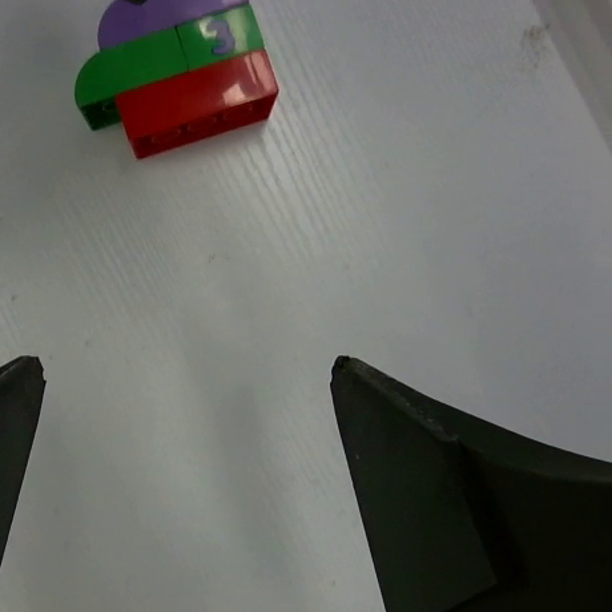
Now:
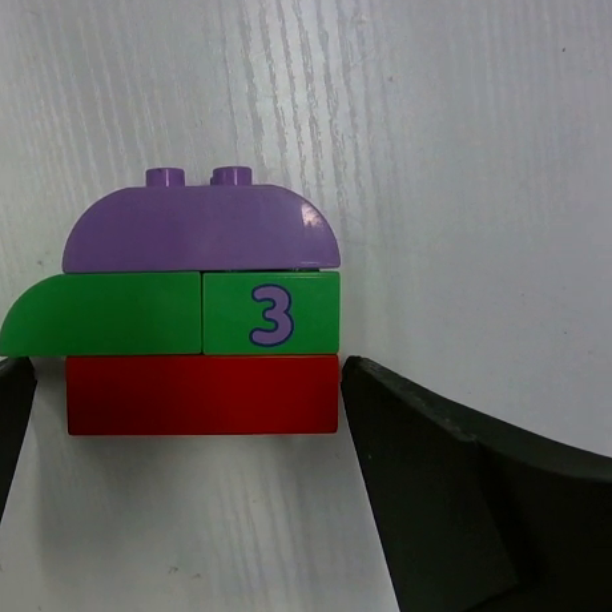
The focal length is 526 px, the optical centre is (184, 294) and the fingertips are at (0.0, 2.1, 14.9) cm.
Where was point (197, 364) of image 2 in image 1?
[187, 76]
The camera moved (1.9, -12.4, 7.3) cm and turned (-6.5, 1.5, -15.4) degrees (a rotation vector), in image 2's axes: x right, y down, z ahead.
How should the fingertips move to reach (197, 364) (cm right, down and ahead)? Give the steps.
In image 1: (187, 76)
Lens distortion: small
Corrected for the turn = (187, 76) rotated by (6.5, -1.5, 15.4) degrees = (242, 11)
Disparity in y = 11 - 364 = -353 px
Pixels from centre = 11 - 294 = -283 px
Depth = (focal length * move down - pixels from centre * move ahead) / disparity = (526 * (-12.4) - (-283) * 7.3) / (-353) = (-6522.4 - (-2065.9)) / (-353) = -4456.5 / (-353) = 12.6 cm
Right of the camera = (x - centre x) * depth / focal length = (197 - 184) * 12.6 / 526 = 0.3 cm
Down from the camera = (y - centre y) * depth / focal length = (364 - 294) * 12.6 / 526 = 1.7 cm
Offset = (right, down, depth) - fingertips = (0.3, 1.7, 12.6) - (0.0, 2.1, 14.9) = (0.3, -0.4, -2.3) cm
Is that point where the fingertips would close? no
